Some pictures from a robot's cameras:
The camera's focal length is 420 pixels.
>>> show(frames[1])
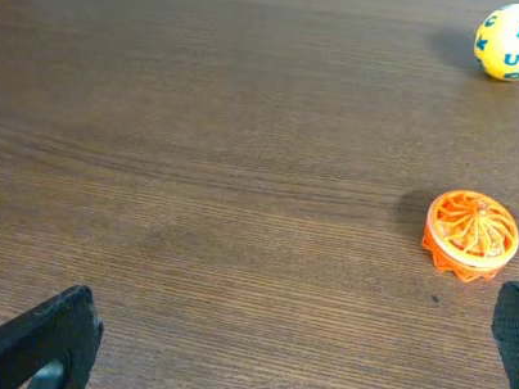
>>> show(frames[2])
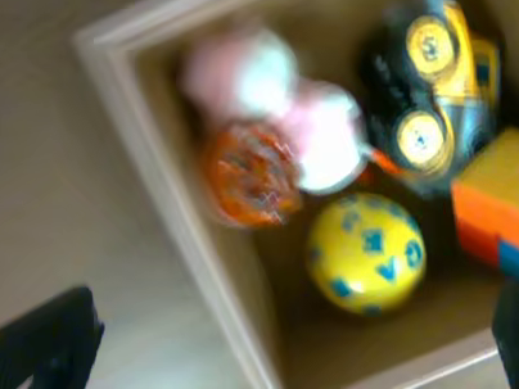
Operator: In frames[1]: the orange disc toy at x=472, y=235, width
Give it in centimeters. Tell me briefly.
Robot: Around 5.2 centimetres, I'd say.
